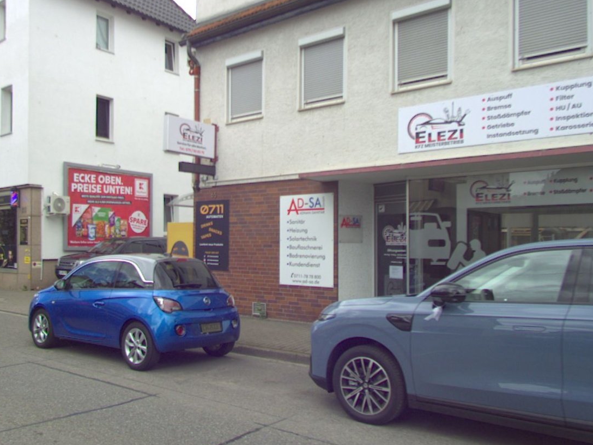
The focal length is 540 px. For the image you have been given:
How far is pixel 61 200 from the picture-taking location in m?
16.3

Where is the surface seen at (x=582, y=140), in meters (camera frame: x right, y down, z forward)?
(3.84, -1.07, 8.05)

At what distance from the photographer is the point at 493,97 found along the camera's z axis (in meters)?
8.70

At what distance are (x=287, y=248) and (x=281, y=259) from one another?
0.85ft

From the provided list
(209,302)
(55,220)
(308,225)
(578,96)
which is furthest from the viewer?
(55,220)

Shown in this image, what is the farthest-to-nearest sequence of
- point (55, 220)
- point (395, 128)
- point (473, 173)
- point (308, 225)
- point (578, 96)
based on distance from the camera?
point (55, 220) > point (308, 225) > point (395, 128) > point (473, 173) > point (578, 96)

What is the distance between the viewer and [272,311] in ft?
35.4

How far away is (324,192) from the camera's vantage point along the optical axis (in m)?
10.2

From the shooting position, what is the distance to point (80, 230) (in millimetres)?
17309

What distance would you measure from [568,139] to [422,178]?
233cm

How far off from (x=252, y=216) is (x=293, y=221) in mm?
1027

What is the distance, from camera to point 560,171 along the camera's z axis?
8.24 metres

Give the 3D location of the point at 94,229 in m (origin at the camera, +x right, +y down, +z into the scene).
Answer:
(-6.87, 0.22, 17.73)

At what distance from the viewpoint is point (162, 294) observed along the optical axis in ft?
22.1

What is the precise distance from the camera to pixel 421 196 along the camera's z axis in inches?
386

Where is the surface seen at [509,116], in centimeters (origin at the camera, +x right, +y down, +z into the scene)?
(310, -151, 857)

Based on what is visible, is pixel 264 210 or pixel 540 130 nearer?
pixel 540 130

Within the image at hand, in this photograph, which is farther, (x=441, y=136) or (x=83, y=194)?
(x=83, y=194)

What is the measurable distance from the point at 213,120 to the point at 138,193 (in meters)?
8.64

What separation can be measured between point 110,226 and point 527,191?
13.9 metres

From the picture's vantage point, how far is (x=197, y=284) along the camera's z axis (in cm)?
714

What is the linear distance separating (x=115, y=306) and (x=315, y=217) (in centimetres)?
454
